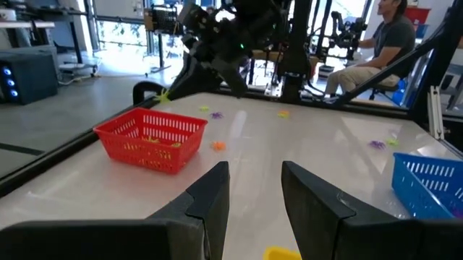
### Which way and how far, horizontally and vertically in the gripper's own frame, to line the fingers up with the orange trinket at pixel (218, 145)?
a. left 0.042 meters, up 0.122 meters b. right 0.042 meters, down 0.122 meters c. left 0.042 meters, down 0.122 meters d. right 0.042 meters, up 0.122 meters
c. left 0.042 meters, down 0.122 meters

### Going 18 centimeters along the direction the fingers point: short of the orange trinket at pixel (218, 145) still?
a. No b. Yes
b. Yes

